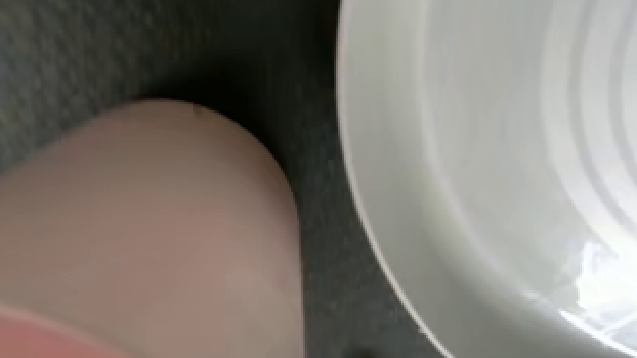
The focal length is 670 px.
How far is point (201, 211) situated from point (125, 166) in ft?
0.052

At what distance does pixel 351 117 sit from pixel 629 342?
0.087 metres

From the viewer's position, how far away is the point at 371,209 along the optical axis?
0.425 ft

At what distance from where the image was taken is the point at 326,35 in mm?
132

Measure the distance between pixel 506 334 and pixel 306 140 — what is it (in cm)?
6.2

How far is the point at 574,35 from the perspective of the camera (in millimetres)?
123

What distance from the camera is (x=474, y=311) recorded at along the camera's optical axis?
0.491ft

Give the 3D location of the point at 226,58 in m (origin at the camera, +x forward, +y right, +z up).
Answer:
(0.139, -0.020, 0.026)

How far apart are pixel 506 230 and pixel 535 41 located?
0.139ft

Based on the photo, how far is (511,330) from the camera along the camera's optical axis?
0.502 ft

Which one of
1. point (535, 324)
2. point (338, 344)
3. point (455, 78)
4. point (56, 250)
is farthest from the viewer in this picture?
point (338, 344)

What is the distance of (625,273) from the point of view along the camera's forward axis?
0.147m

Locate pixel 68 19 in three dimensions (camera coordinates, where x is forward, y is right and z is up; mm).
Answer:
(141, -55, 35)

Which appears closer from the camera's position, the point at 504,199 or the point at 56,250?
the point at 56,250

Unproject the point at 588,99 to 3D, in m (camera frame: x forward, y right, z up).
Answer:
(0.129, 0.051, 0.015)

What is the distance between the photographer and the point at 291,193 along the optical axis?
15.1 centimetres

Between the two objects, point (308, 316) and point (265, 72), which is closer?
point (265, 72)

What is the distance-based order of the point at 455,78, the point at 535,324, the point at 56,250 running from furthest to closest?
the point at 535,324
the point at 455,78
the point at 56,250

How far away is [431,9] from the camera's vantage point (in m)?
0.122

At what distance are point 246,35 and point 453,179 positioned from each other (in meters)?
0.053

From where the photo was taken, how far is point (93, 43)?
0.468ft

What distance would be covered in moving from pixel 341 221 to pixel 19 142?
81 millimetres

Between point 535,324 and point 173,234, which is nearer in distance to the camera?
point 173,234
